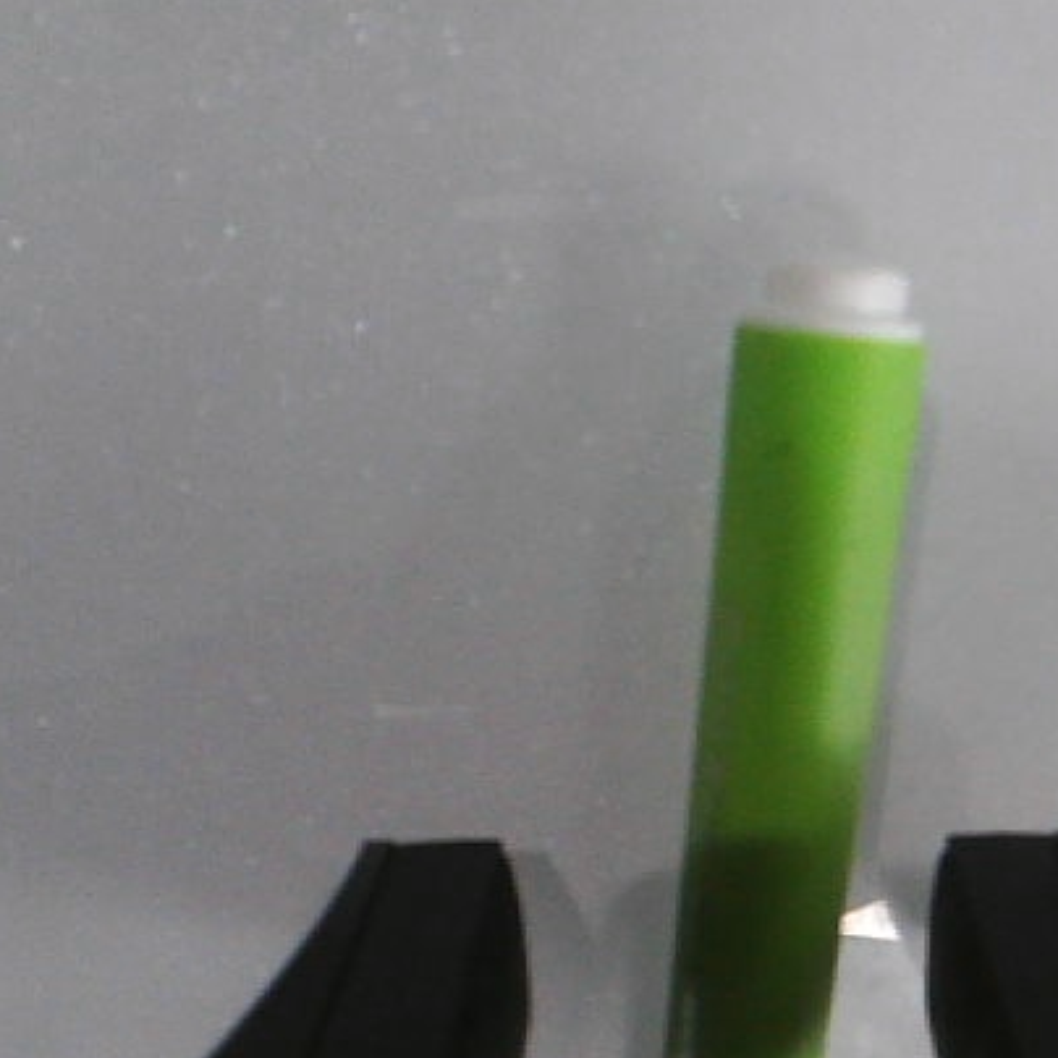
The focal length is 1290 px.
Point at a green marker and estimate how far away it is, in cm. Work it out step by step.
Pixel: (823, 399)
Opposite edges: (696, 752), (866, 769)
Span in the image = sqrt((866 - 696)^2 + (769 - 752)^2) = 171 px
Real span: about 1.4 cm
Depth = focal length * real span / span in the image = 1290 * 1.4 / 171 = 10.6 cm
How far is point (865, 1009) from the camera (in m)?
0.126
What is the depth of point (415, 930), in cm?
9.8
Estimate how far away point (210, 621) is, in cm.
11.6
